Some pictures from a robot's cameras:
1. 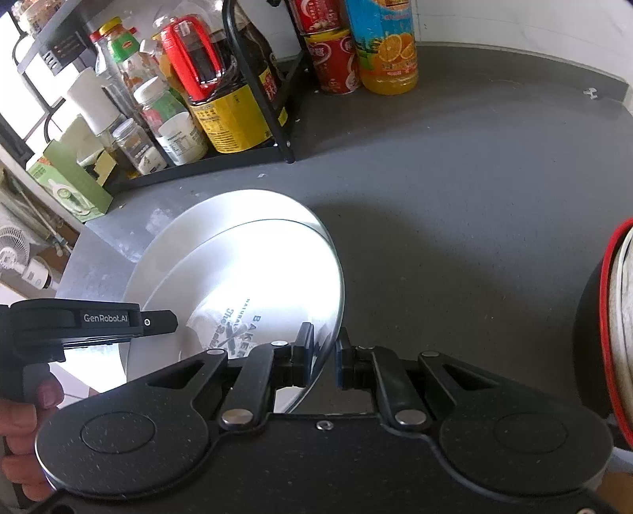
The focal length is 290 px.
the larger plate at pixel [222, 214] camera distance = 21 centimeters
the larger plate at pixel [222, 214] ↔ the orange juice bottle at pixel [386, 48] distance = 27 centimeters
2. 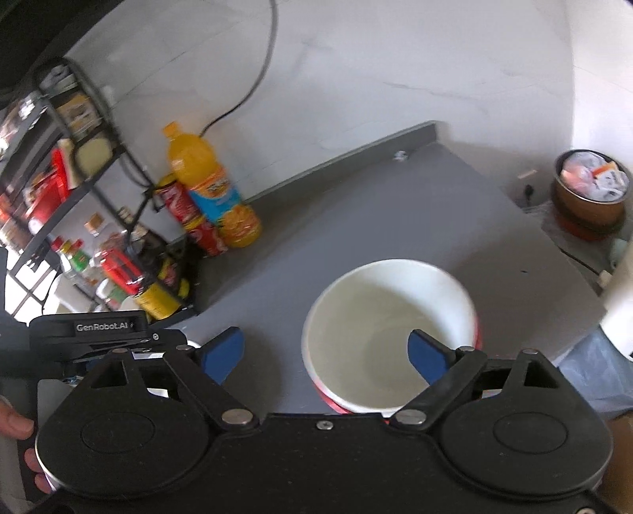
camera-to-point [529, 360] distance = 7 centimeters
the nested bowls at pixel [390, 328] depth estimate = 31 centimeters
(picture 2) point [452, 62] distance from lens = 46 centimeters
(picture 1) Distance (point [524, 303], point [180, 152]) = 41 centimeters
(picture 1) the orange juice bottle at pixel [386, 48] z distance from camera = 27 centimeters
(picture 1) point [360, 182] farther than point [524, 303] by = 9 centimeters
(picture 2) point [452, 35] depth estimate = 42 centimeters
